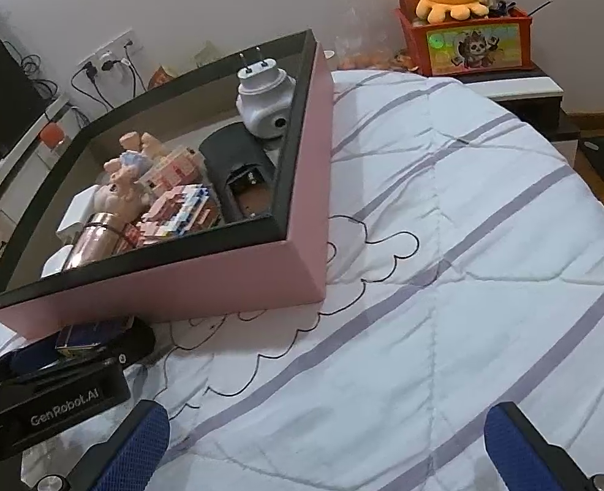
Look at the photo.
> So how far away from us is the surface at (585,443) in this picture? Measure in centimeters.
10 cm.
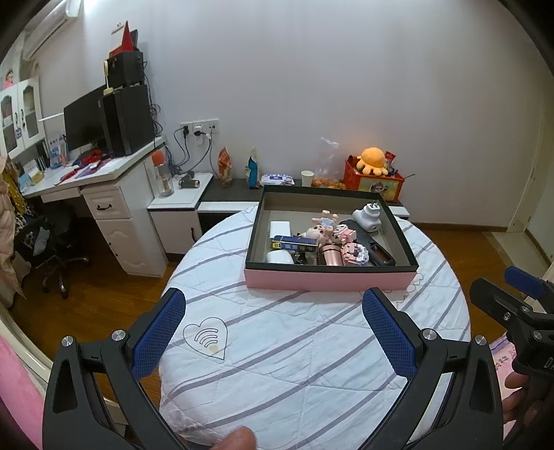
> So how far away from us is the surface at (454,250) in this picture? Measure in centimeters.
136 cm.
